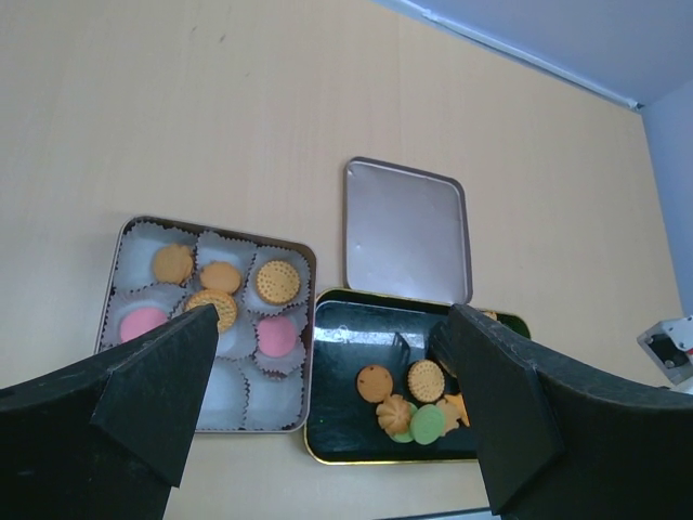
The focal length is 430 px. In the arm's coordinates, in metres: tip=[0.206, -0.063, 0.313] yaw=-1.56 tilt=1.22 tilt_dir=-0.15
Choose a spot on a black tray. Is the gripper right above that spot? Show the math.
Black tray: at (357, 324)
Where the gripper would land: (223, 366)
Offset right in the picture ≈ 0.147 m
Offset up in the picture ≈ 0.051 m
Picture right, in the arm's axes = (cos(yaw), sin(yaw)) = (cos(-1.56), sin(-1.56)) = (0.011, -1.000)
Picture up, in the arm's axes = (-sin(yaw), cos(yaw)) = (1.000, 0.011)
Move = offset right * picture right + offset up * picture up = 0.147 * (0.011, -1.000) + 0.051 * (1.000, 0.011) = (0.053, -0.146) m
Target = tip + move = (0.206, -0.063) + (0.053, -0.146) = (0.259, -0.209) m
Length of the move = sqrt(0.053^2 + (-0.146)^2) = 0.155 m
Lined up (within 0.02 m)? 0.155 >= 0.02, so no
